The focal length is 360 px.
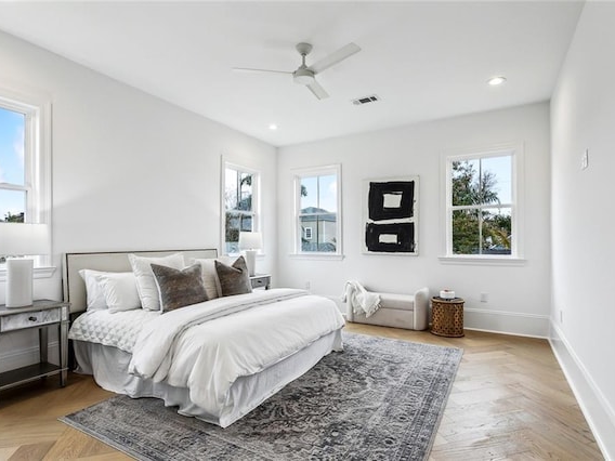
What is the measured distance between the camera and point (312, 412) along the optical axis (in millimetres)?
2459

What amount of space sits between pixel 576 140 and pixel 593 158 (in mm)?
606

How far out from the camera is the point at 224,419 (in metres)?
2.27

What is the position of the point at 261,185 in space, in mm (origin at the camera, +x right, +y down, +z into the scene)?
(-746, -733, 5888)

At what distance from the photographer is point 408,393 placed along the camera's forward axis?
2.75 metres

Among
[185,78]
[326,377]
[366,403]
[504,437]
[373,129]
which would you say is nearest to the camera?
[504,437]

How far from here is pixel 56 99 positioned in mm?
3286

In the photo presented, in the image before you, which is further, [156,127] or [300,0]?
[156,127]

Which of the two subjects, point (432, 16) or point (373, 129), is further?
point (373, 129)

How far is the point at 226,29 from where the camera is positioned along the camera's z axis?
9.24 feet

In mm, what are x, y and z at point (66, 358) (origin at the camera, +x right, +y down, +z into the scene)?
(-1946, 1038, 2958)

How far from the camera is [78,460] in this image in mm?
1978

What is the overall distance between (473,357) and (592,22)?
9.63 ft

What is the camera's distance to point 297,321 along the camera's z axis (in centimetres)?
296

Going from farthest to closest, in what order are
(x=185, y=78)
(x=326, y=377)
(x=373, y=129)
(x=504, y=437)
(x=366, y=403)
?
(x=373, y=129), (x=185, y=78), (x=326, y=377), (x=366, y=403), (x=504, y=437)

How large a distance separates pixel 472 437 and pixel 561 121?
9.77 ft

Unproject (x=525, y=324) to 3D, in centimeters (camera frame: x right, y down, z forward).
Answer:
(265, 114, 430)

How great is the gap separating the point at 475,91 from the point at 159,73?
332 cm

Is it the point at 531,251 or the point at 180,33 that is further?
the point at 531,251

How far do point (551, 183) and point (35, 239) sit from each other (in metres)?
5.04

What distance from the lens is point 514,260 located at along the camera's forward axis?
14.3 feet

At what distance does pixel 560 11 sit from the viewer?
98.9 inches

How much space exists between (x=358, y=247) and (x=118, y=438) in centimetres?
394
